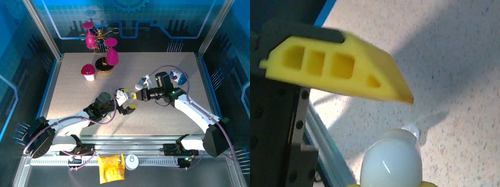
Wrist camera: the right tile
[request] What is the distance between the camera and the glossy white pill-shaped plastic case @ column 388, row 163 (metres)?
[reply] about 0.084 m
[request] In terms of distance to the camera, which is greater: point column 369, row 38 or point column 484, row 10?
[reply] point column 369, row 38
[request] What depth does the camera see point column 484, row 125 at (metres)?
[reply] about 0.282 m
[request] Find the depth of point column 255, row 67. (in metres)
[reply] about 0.126 m
